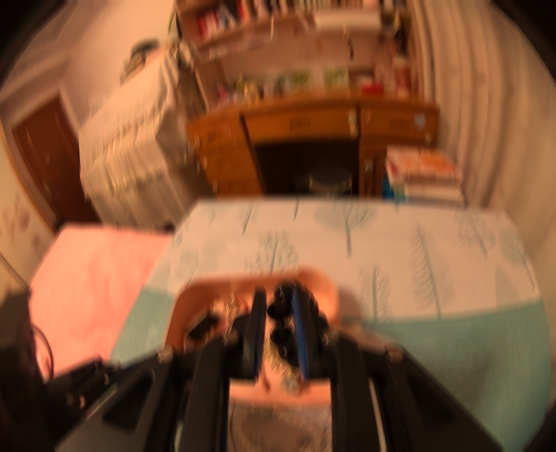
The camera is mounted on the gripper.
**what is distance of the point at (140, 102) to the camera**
86.1cm.

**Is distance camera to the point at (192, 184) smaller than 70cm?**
no

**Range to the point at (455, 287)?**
Close to 19.1cm.

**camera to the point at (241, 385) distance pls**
Somewhere near 17.8cm.

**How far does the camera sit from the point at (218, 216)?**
I'd say 38.3cm.

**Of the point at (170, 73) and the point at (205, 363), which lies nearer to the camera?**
The closer one is the point at (205, 363).

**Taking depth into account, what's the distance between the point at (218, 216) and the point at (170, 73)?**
They're about 106.5cm apart.

